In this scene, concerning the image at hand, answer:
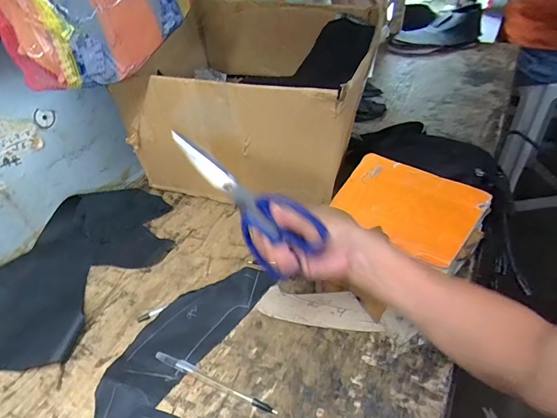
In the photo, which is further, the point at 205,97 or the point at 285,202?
the point at 205,97

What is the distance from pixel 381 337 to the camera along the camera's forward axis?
46.7 centimetres

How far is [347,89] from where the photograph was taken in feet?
1.57

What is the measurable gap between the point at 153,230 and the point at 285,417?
0.38m

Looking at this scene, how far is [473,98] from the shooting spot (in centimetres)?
92.8

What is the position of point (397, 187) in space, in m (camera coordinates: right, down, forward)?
(0.184, -0.033, 0.597)

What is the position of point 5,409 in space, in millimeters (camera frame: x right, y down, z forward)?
(-316, 232, 412)

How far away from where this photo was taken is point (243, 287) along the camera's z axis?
0.52 meters

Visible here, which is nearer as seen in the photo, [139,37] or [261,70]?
[139,37]

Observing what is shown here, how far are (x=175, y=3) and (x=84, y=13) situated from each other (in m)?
0.15

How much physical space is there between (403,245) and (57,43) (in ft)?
1.62

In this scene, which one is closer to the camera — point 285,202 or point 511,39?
point 285,202

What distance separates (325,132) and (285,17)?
33.2 cm

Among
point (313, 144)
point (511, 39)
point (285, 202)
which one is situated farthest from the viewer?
point (511, 39)

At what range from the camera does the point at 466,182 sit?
1.870 feet

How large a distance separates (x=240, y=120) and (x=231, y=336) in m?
0.29

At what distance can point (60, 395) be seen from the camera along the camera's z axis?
422 mm

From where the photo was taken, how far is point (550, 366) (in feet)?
1.16

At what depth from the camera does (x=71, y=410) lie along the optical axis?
41.0cm

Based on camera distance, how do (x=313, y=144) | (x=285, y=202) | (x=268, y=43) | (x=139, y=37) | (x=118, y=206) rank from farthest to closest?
1. (x=268, y=43)
2. (x=118, y=206)
3. (x=313, y=144)
4. (x=139, y=37)
5. (x=285, y=202)

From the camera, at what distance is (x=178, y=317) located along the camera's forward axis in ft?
1.62

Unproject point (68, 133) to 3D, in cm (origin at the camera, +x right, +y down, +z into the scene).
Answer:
(-35.3, -12.7, 60.9)

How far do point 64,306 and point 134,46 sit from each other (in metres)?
0.37
